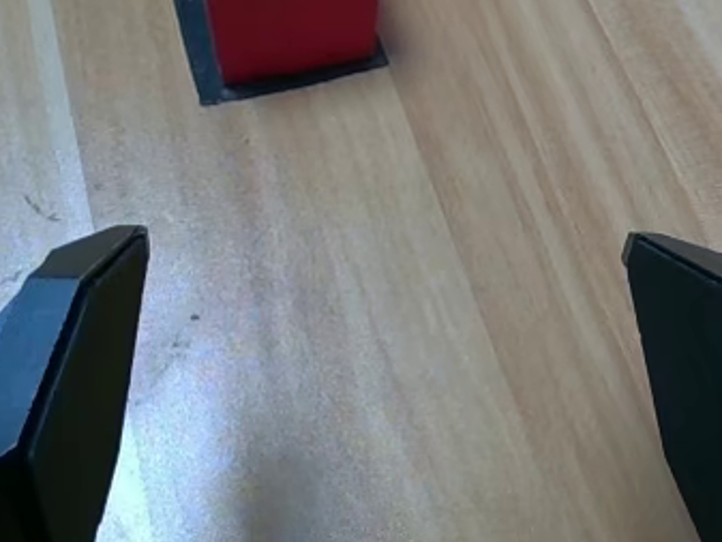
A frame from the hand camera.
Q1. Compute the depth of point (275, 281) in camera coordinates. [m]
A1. Roughly 0.196 m.

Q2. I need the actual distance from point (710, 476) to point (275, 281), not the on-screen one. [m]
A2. Roughly 0.111 m.

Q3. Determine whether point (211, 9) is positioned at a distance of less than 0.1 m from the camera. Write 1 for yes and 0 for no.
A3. 0

